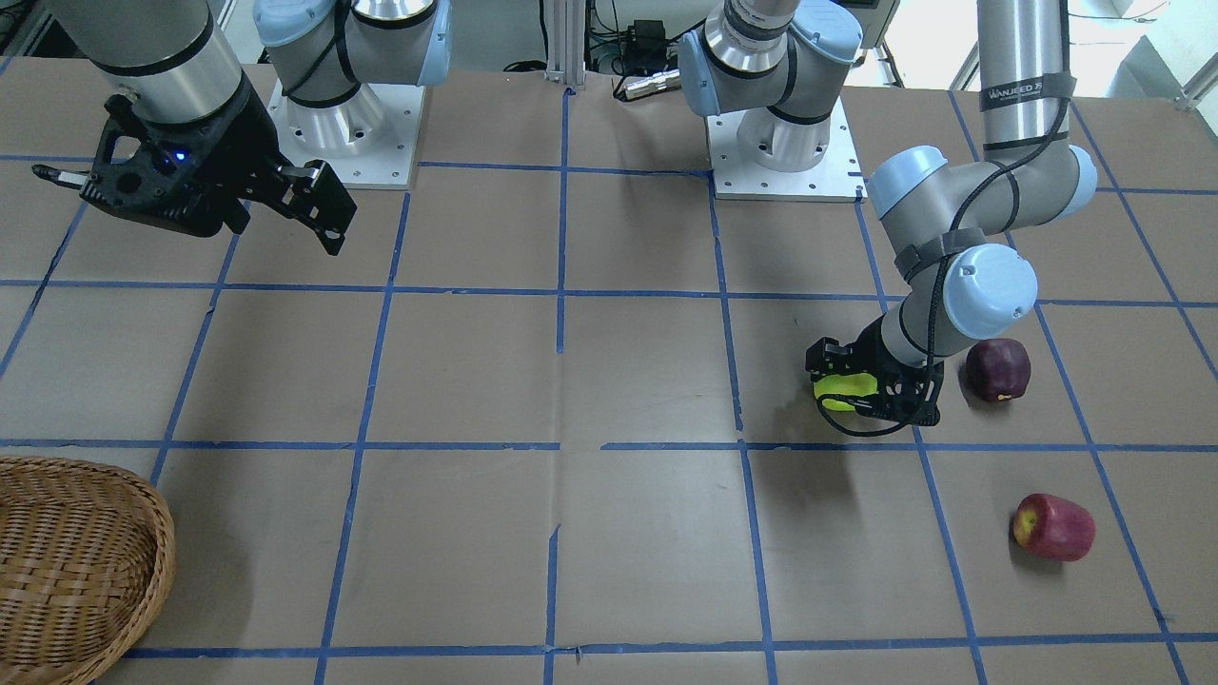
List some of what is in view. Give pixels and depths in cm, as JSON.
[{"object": "dark red apple", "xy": [996, 368], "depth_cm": 87.1}, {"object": "woven wicker basket", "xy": [88, 551], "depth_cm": 74.3}, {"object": "aluminium frame post", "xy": [565, 17], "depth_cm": 109.0}, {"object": "bright red apple", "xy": [1052, 526], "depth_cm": 76.2}]
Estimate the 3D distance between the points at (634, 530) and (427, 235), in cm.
54.2
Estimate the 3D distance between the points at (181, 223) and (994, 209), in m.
0.678
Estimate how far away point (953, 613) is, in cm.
77.1
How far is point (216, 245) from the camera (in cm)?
98.2
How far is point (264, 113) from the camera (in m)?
0.476
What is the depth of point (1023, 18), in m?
0.615
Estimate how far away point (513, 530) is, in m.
0.798
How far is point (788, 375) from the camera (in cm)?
91.5
